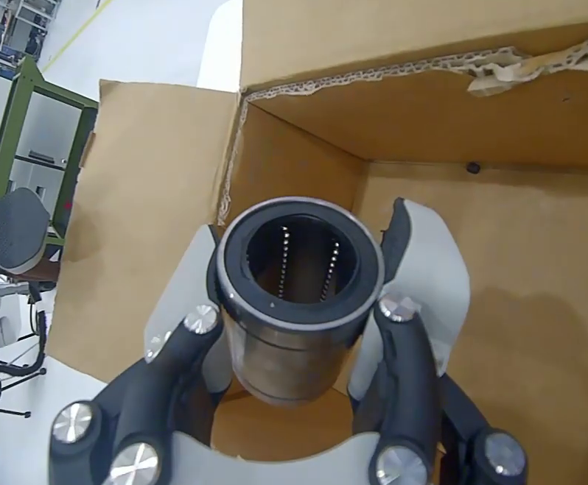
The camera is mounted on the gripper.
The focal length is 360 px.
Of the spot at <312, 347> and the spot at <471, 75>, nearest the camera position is the spot at <312, 347>.
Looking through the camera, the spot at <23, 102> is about 131.3cm away.
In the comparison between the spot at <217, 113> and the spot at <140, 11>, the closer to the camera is the spot at <217, 113>.
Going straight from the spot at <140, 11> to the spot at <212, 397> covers 357.1cm.
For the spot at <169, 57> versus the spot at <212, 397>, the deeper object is the spot at <169, 57>.
